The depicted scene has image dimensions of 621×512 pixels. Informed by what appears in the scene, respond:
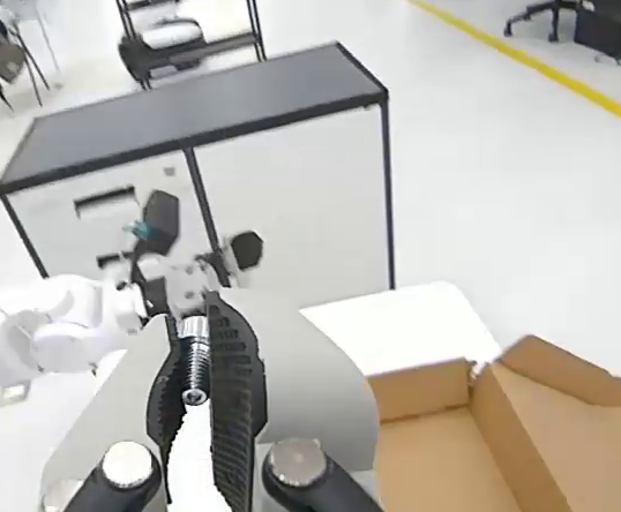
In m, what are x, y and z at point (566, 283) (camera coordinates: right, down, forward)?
(0.824, 0.094, 1.925)

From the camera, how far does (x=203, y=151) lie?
3.348 feet

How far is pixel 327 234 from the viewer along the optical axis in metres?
1.166

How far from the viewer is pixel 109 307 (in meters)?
0.595

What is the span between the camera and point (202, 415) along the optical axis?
2.417 feet

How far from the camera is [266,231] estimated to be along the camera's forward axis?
1.133 m

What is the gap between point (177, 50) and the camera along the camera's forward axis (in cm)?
369.8

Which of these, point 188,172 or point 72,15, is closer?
point 188,172

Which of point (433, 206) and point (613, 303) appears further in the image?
point (433, 206)

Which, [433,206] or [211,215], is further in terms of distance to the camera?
[433,206]

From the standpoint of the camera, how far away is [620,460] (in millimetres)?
651

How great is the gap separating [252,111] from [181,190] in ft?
0.640

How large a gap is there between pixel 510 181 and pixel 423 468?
2037 mm

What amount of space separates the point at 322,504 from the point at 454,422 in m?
0.659

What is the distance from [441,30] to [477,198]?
88.90 inches

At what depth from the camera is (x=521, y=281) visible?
1958 millimetres

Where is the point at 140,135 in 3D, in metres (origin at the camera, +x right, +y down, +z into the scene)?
(-0.335, -0.227, 1.060)
